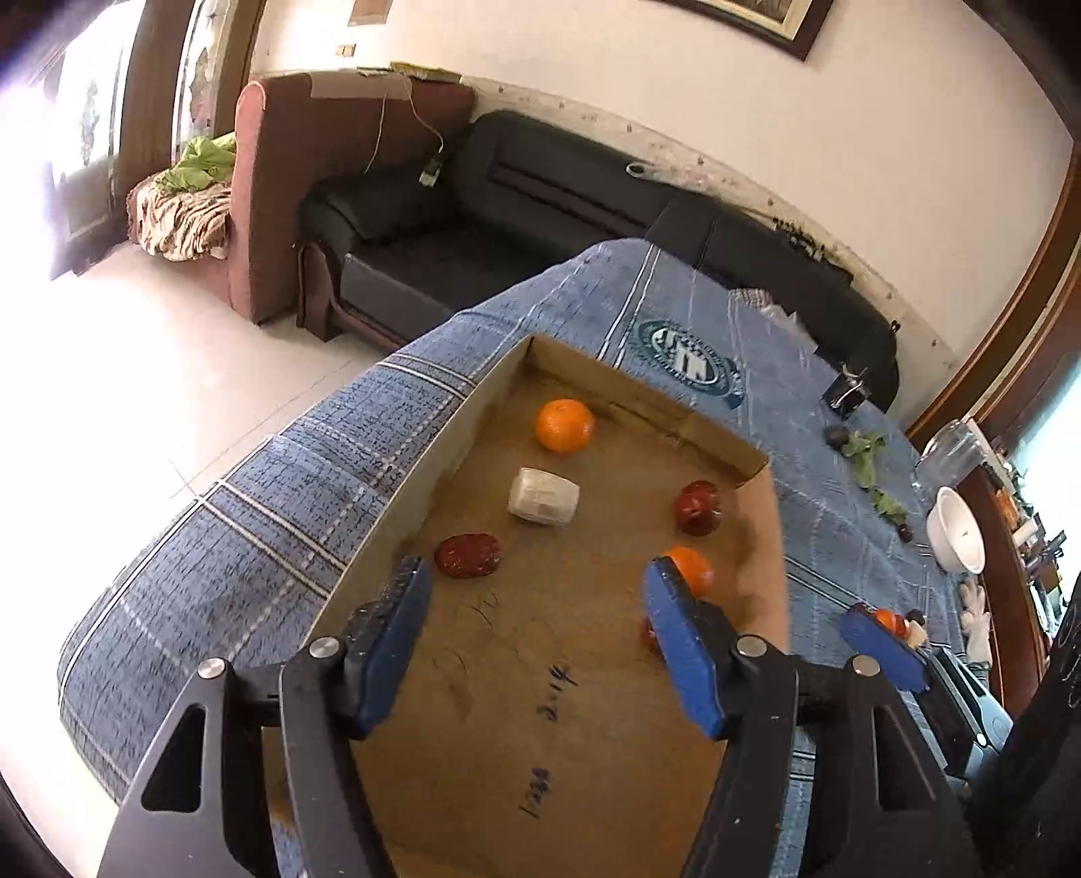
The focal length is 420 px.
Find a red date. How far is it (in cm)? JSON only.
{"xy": [463, 556], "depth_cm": 18.0}
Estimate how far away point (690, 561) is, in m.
0.21
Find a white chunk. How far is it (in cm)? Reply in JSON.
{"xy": [542, 498], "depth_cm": 20.4}
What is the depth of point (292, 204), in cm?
97.9
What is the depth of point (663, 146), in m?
1.18
